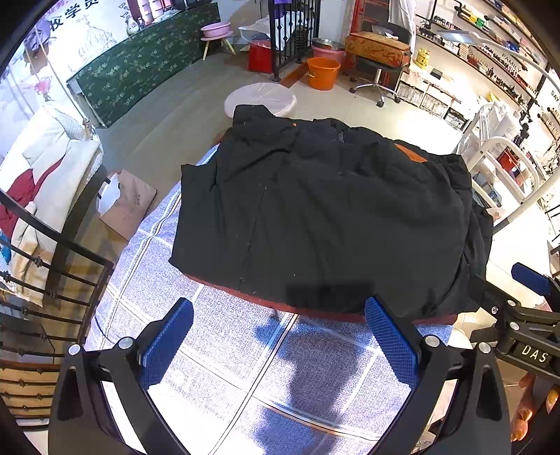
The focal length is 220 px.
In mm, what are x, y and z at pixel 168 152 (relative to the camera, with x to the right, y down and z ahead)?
(-722, -541, 1208)

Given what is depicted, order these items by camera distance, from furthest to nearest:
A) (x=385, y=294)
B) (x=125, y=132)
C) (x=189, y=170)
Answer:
(x=125, y=132) > (x=189, y=170) > (x=385, y=294)

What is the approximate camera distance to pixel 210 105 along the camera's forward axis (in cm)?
139.1

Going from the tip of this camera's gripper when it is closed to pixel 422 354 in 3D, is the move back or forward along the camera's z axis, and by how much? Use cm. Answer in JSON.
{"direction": "back", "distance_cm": 7.1}

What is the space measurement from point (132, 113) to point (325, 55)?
6.365 feet

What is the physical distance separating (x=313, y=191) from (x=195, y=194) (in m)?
0.166

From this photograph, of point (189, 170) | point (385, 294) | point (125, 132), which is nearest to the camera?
point (385, 294)

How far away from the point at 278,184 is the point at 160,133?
1520mm

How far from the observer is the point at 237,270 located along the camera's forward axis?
0.251m

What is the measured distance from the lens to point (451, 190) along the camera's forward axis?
0.228m

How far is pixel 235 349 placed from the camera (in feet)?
1.061

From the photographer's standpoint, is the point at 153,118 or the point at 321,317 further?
the point at 153,118

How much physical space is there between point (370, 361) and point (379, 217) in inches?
9.92

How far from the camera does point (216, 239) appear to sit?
0.261 meters

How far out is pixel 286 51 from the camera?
1.357m

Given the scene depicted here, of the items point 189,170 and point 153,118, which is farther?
point 153,118

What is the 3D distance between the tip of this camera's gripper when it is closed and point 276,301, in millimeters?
140

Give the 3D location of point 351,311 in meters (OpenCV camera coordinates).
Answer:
(0.088, 0.092, 0.235)

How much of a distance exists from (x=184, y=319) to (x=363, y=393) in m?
0.350

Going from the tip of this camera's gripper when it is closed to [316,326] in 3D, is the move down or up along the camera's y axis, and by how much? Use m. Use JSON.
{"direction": "down", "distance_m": 0.120}

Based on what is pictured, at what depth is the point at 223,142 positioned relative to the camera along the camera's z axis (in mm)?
317

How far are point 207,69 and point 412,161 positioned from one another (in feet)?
7.879

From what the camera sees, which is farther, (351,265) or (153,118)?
(153,118)

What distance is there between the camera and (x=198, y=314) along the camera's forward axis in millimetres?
349

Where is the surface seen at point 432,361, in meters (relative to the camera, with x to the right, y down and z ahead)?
(0.055, 0.045, 0.052)

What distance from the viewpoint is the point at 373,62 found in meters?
1.183

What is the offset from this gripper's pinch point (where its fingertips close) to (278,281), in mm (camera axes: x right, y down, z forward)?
(0, 19, 112)
